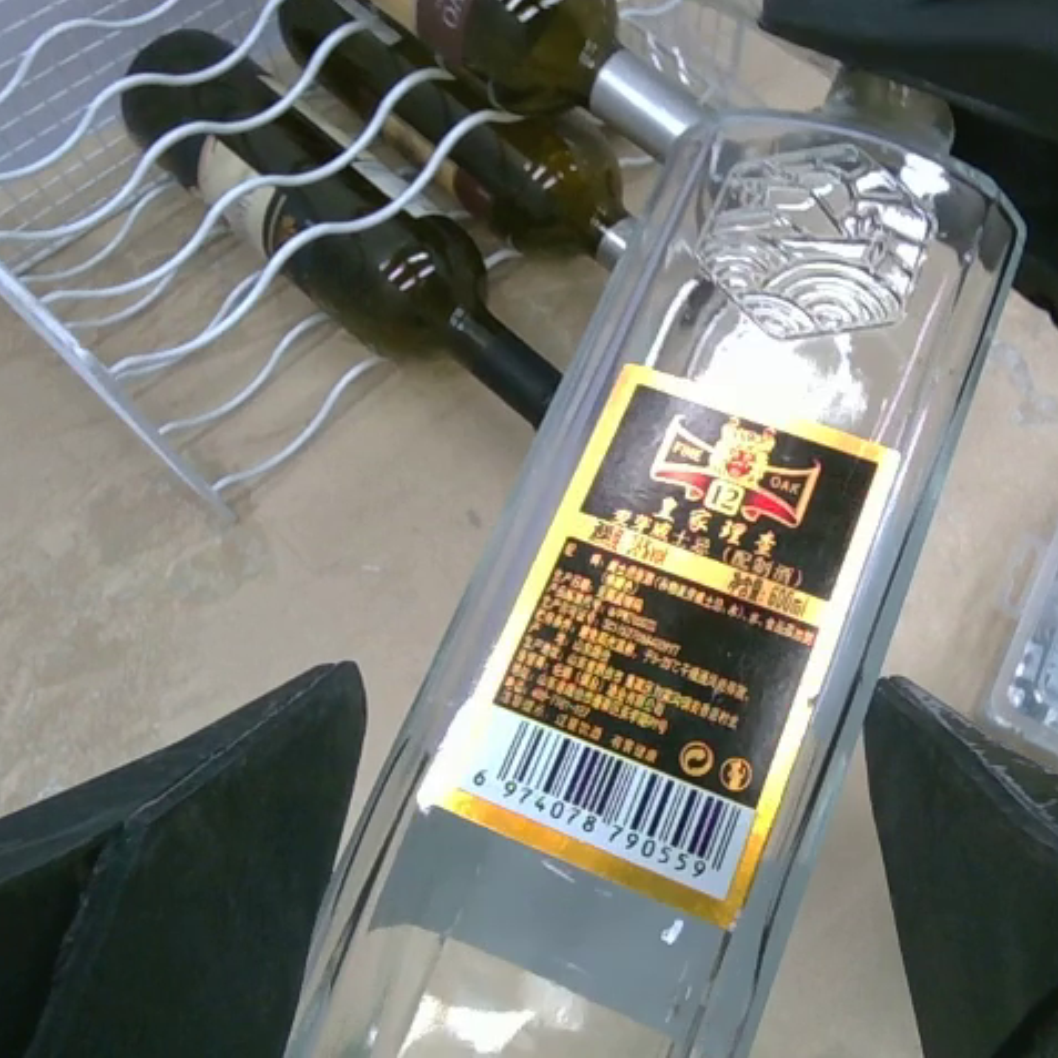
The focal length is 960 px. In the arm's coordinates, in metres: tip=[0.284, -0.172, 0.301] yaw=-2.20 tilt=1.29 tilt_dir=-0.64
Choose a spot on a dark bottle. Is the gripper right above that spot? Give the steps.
Dark bottle: pixel (533, 171)
Going straight down, the gripper lands at: (612, 687)
Offset right in the image ~ -0.044 m
Offset up in the image ~ 0.318 m
Image right, in the arm's axes = (cos(yaw), sin(yaw)) = (cos(-2.20), sin(-2.20)) = (-0.589, -0.808)
Image up, in the arm's axes = (-sin(yaw), cos(yaw)) = (0.808, -0.589)
Move = offset right * image right + offset up * image up = -0.044 * (-0.589, -0.808) + 0.318 * (0.808, -0.589) = (0.283, -0.152) m
Goal = tip + move = (0.284, -0.172) + (0.283, -0.152) = (0.567, -0.324) m
Distance to move = sqrt(0.283**2 + (-0.152)**2) = 0.321 m
Lined up (within 0.02 m)? 0.321 >= 0.02, so no
